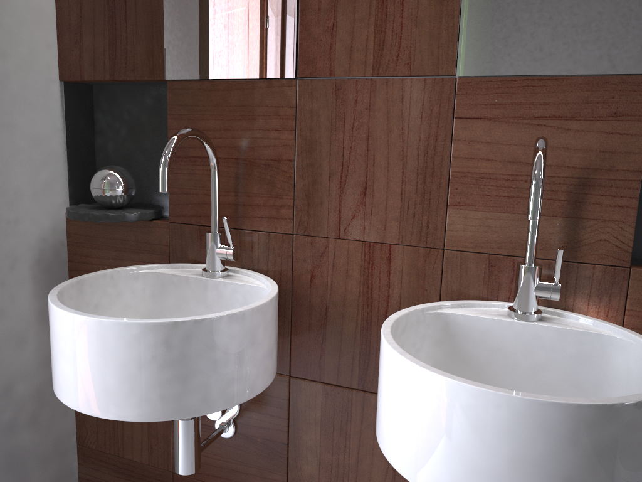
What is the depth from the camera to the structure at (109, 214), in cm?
134.3
